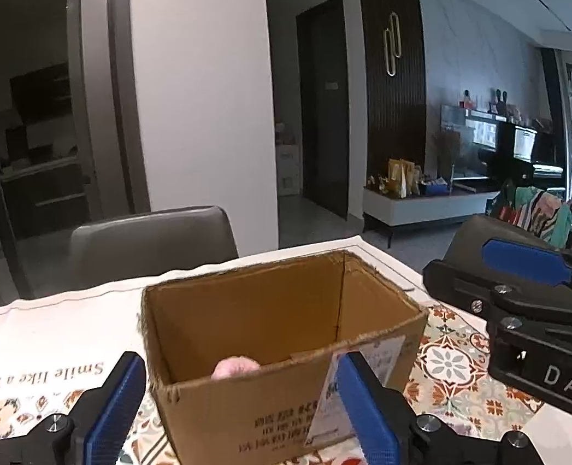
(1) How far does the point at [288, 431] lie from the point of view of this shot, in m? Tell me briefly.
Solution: Estimated at 0.25 m.
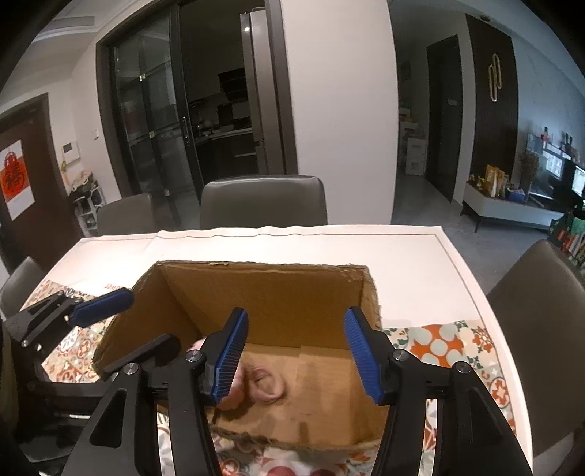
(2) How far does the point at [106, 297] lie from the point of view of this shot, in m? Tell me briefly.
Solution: Estimated at 0.12 m.
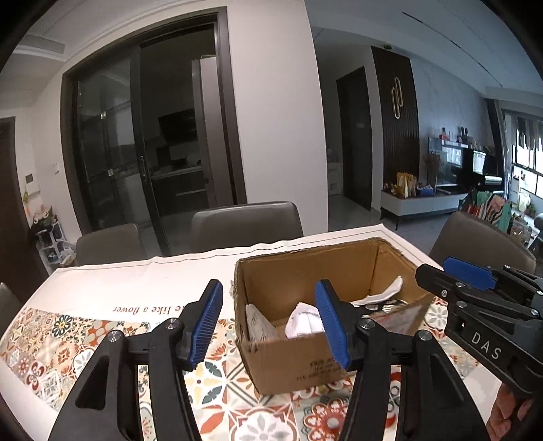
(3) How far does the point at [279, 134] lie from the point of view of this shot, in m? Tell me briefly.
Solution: Estimated at 1.27 m.
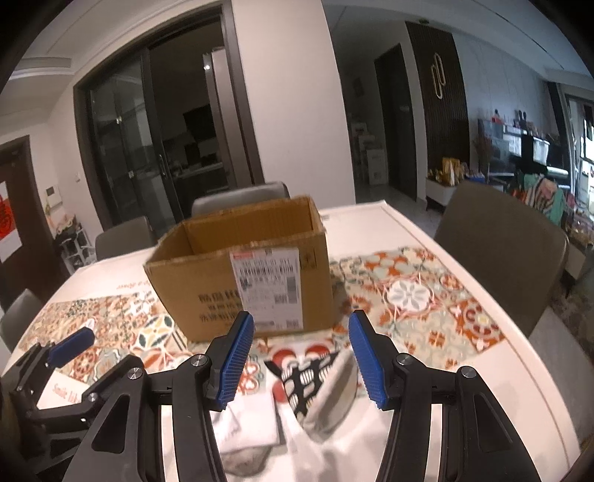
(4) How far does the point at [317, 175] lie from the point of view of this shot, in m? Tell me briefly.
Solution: Estimated at 1.44 m.
